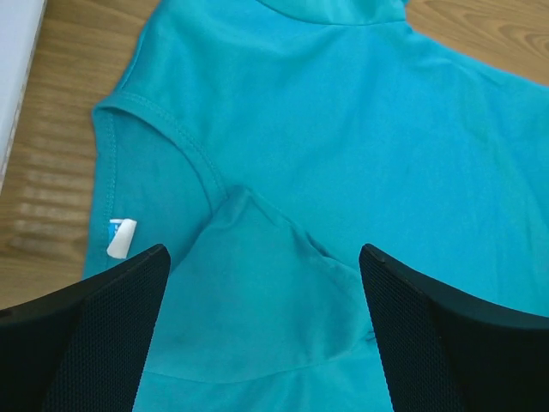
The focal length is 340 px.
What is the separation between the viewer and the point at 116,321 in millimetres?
101

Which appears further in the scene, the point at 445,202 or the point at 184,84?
the point at 445,202

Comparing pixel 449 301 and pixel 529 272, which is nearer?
pixel 449 301

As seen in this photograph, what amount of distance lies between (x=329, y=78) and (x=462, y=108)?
0.138m

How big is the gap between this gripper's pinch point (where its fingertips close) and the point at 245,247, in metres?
0.090

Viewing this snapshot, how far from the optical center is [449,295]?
8.8 centimetres

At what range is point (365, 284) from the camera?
142 millimetres

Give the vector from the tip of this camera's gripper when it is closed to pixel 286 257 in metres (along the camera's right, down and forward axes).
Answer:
(0.013, 0.017, 0.099)

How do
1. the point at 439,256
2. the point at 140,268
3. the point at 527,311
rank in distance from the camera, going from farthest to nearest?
the point at 527,311 > the point at 439,256 > the point at 140,268

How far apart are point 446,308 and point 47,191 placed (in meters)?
0.229

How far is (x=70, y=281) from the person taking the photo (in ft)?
0.698

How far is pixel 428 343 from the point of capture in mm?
83

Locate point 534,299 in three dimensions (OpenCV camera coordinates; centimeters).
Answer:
(25.9, 8.9, 33.3)

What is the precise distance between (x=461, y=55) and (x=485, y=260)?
0.195 m

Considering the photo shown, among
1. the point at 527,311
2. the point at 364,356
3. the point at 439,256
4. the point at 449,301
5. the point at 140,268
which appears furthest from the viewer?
the point at 527,311

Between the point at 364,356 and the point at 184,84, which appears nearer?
the point at 184,84

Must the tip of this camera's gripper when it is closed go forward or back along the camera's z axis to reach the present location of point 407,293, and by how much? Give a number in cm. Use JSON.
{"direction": "back", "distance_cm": 5.3}

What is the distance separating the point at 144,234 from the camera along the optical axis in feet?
0.743

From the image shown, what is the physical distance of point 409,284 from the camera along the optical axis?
0.096 m

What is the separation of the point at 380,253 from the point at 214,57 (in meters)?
0.189

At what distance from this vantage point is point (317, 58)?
10.56 inches

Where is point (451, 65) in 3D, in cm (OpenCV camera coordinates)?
(16.2, -13.4, 30.9)

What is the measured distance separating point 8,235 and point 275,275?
172 millimetres

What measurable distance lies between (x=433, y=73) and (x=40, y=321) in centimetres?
33.6

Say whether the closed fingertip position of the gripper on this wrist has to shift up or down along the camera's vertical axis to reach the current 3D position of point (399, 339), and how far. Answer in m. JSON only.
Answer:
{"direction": "down", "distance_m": 0.021}

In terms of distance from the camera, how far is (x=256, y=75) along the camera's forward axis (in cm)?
25.2

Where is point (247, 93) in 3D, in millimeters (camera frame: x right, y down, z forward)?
(-22, -87, 250)
